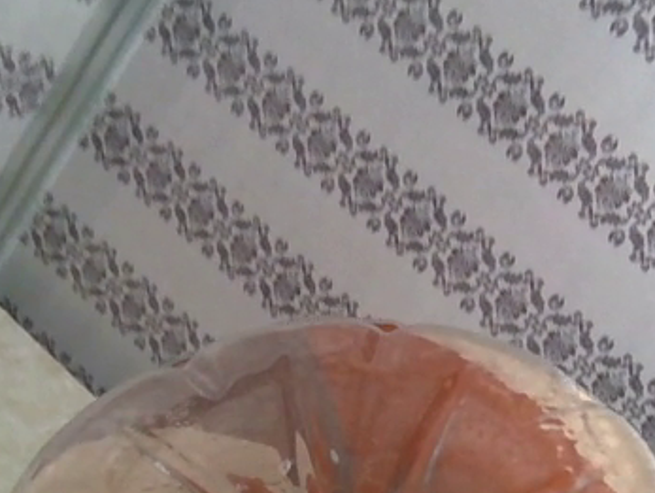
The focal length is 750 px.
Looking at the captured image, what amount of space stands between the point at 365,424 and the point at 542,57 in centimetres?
65.0

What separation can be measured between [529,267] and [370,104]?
21.3cm

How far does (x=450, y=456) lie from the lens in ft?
0.23

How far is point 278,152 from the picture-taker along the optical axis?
2.453ft

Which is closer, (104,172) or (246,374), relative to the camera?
(246,374)

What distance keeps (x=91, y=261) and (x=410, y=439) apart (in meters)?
0.79

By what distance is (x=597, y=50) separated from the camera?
0.66m

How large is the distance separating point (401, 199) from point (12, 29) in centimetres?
38.0

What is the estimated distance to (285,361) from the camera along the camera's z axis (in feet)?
0.27

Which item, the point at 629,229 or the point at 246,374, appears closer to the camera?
the point at 246,374

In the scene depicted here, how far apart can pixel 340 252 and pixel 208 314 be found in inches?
6.31

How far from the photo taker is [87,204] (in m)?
0.81

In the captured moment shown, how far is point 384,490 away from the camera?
0.07 metres

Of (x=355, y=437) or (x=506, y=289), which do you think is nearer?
(x=355, y=437)

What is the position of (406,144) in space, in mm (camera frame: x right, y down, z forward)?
(75, -94, 712)

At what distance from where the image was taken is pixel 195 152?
0.77 meters

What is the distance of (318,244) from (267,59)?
18.5 cm

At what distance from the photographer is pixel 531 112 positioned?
26.66 inches

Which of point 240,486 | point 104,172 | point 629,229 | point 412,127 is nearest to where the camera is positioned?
point 240,486

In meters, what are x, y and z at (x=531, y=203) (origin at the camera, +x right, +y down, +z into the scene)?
(0.186, -0.039, 0.683)

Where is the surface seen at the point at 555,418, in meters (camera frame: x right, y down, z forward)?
(0.023, 0.018, 0.074)

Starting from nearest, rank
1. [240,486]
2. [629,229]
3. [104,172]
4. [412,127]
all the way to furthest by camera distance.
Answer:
[240,486]
[629,229]
[412,127]
[104,172]

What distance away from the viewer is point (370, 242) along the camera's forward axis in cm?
72.9
